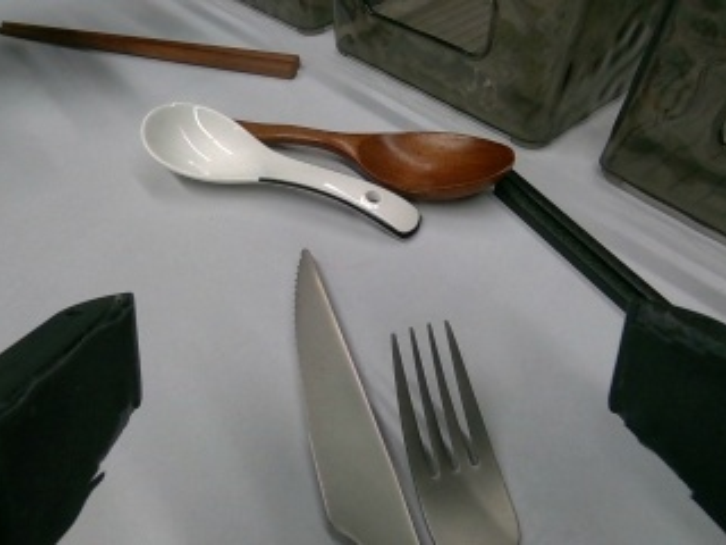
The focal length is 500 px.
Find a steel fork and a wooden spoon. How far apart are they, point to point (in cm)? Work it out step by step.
Steel fork: at (457, 473), depth ≈ 13.4 cm
Wooden spoon: at (429, 164), depth ≈ 20.2 cm
Difference in the image plane ≈ 9.9 cm
Depth difference = 20.2 - 13.4 = 6.8 cm
Total distance = √(difference in the image plane² + depth difference²) = √(9.9² + 6.8²) = 12.0 cm
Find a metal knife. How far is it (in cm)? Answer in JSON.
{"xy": [366, 507], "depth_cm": 12.9}
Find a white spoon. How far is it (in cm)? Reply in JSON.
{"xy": [198, 141], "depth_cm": 23.0}
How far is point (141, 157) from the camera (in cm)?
24.7
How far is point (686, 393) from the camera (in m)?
0.07
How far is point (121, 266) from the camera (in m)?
0.20
